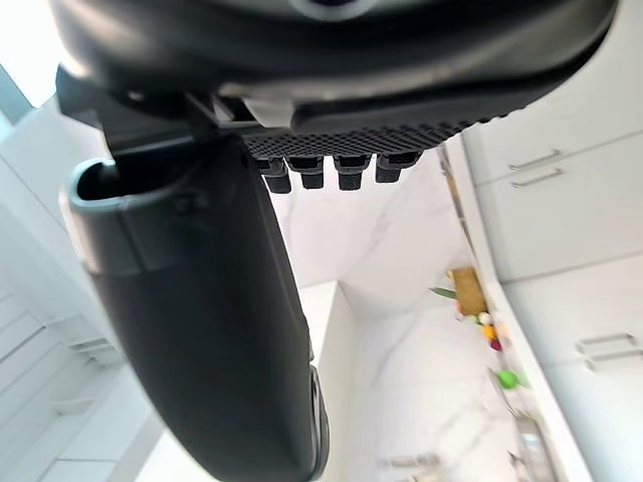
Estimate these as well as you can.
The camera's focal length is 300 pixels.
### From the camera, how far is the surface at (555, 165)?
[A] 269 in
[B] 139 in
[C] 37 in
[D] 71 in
C

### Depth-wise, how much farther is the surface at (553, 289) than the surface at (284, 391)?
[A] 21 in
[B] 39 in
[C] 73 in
B

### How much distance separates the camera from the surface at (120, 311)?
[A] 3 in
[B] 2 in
B

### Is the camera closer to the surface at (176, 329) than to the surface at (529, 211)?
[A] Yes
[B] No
A

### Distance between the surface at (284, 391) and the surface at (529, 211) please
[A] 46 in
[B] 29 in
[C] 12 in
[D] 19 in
A

